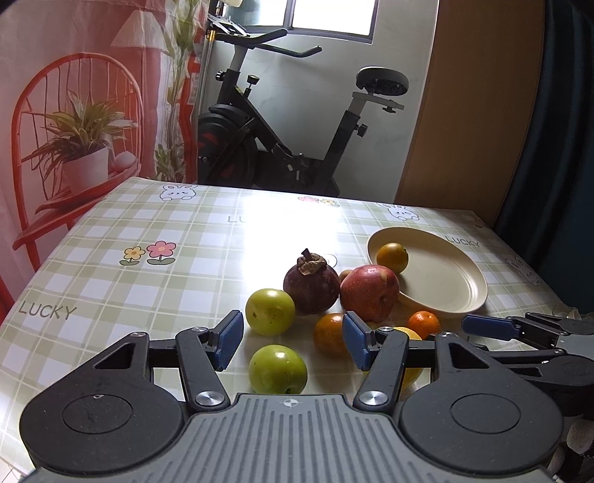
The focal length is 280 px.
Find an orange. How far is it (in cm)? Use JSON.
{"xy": [329, 334], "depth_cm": 23.4}
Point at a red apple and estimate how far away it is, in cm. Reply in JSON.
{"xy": [369, 294], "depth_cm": 26.2}
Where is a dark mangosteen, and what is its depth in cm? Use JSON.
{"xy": [311, 286], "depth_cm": 26.7}
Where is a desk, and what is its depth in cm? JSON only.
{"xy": [149, 282], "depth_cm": 29.5}
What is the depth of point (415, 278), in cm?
36.2
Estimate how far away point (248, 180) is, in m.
1.268
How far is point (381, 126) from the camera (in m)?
1.235
